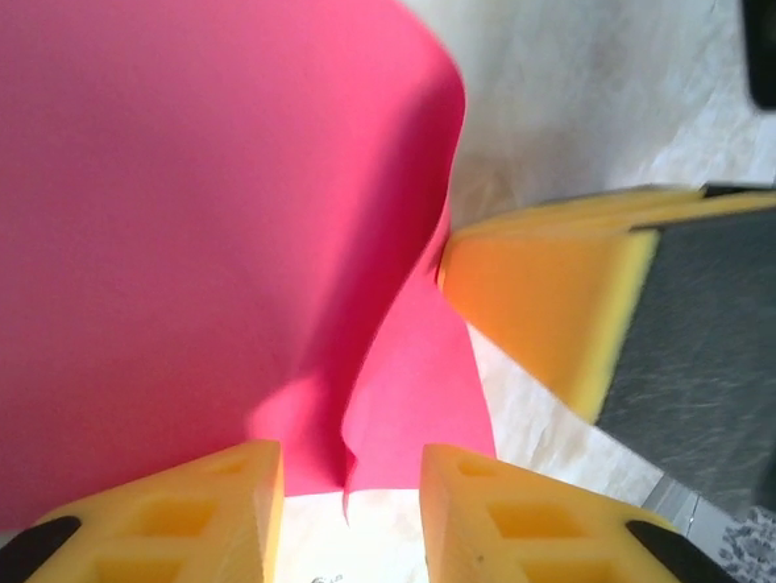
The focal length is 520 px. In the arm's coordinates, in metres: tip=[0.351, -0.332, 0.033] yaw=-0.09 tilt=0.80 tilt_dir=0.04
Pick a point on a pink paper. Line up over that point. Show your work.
Pink paper: at (194, 151)
Where the gripper would land: (294, 426)
Error right in the image ≈ -0.016 m
Error up in the image ≈ 0.056 m
Image right, in the arm's axes = (cos(yaw), sin(yaw)) = (cos(-0.09), sin(-0.09)) = (0.996, -0.090)
Image up, in the arm's axes = (-sin(yaw), cos(yaw)) = (0.090, 0.996)
Move = error right × image right + error up × image up = -0.016 × (0.996, -0.090) + 0.056 × (0.090, 0.996) = (-0.011, 0.057) m
Target = tip + move = (0.351, -0.332) + (-0.011, 0.057) = (0.340, -0.275) m
Distance to move = √((-0.011)² + 0.057²) = 0.058 m
Lined up to begin with (within 0.02 m)? 0.058 ≥ 0.02, so no
